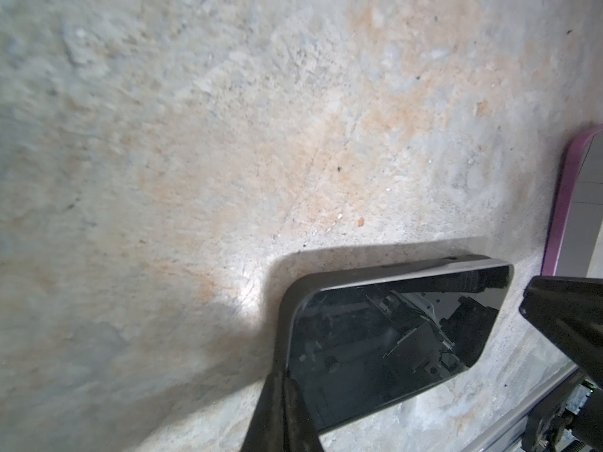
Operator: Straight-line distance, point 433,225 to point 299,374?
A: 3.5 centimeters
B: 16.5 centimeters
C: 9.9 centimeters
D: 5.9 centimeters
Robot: C
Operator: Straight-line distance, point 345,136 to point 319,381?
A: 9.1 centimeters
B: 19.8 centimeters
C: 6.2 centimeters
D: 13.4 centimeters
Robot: A
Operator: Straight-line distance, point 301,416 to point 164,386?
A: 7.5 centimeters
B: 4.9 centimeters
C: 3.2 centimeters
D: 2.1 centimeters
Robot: B
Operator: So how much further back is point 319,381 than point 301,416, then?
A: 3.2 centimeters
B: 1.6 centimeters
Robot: A
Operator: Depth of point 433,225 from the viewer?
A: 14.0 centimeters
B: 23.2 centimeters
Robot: A
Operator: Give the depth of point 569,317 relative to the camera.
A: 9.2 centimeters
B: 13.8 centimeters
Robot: B
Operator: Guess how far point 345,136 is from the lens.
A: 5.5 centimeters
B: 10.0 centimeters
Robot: B
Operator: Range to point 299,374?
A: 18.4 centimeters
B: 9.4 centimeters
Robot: B
